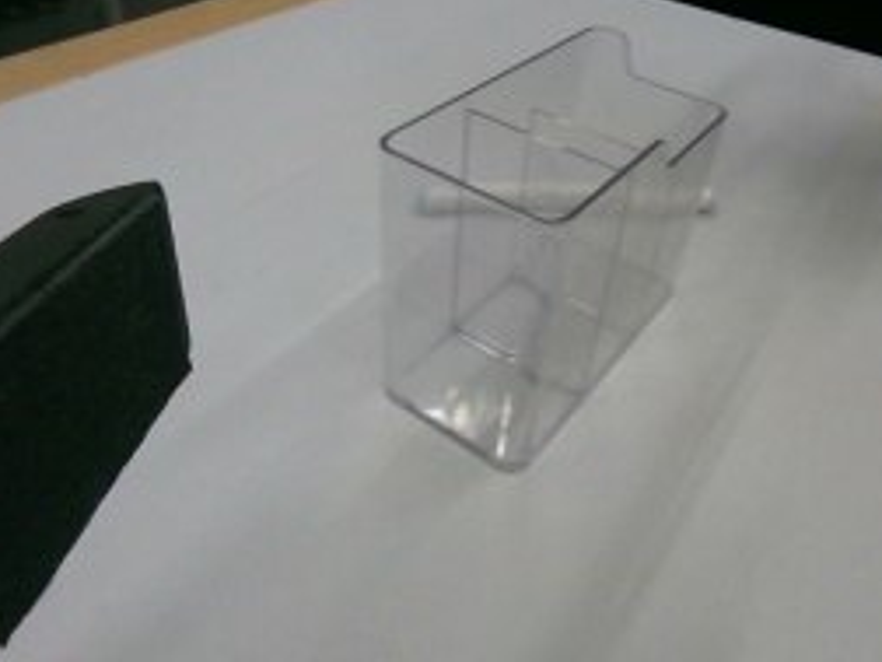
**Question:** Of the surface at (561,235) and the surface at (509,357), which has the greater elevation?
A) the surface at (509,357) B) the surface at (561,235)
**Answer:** B)

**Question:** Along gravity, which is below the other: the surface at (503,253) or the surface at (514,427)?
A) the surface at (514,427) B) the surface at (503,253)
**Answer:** A)

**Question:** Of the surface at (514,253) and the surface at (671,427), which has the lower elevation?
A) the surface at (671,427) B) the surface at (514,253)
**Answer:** A)

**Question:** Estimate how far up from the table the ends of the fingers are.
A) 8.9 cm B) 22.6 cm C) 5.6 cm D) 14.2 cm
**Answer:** D)

